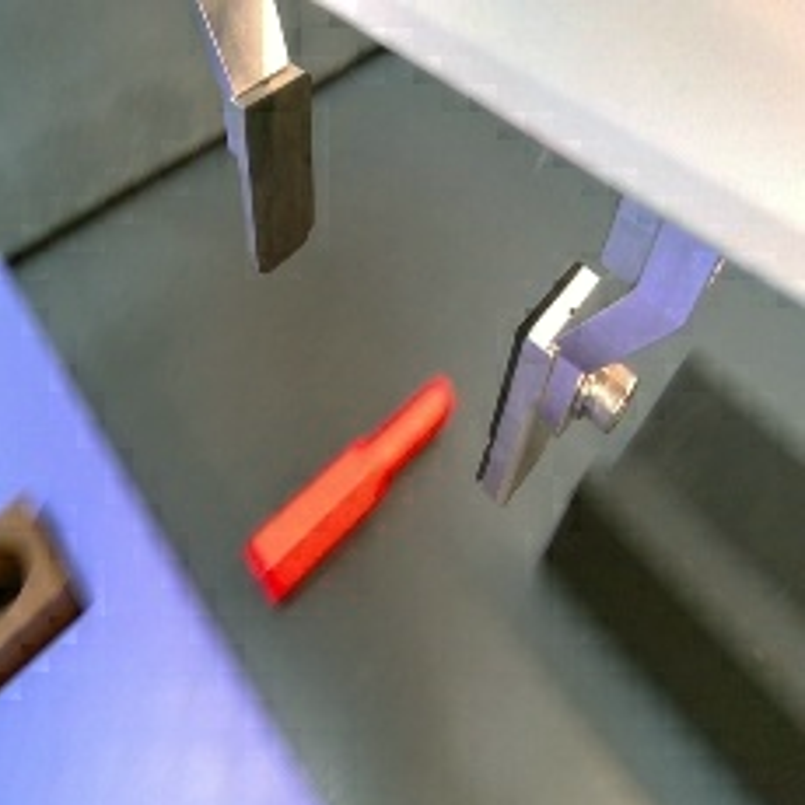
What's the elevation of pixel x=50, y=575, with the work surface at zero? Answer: It's 2.5 inches up.
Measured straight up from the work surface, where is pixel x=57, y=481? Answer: It's 2.1 inches up.
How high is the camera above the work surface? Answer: The camera is at 8.0 inches.
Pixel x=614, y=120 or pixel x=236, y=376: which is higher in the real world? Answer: Pixel x=614, y=120 is higher.
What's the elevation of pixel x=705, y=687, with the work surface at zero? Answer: It's 0.9 inches up.
